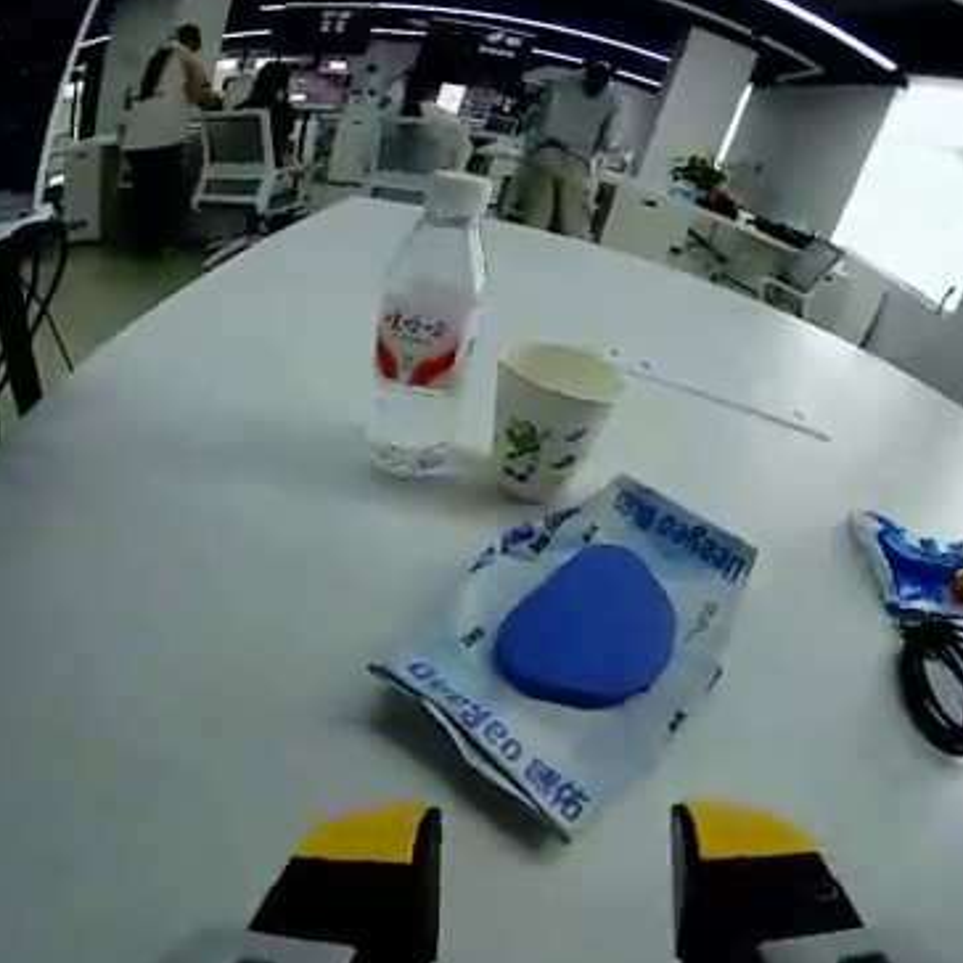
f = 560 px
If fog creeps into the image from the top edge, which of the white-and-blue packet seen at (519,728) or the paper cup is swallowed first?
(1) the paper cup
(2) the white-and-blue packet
1
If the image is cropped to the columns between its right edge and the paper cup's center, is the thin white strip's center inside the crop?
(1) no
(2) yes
2
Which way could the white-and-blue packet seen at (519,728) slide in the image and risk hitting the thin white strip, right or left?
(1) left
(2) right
2
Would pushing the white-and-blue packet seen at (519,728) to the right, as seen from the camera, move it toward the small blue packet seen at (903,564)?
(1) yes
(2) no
1
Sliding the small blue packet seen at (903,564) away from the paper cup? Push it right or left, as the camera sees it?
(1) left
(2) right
2
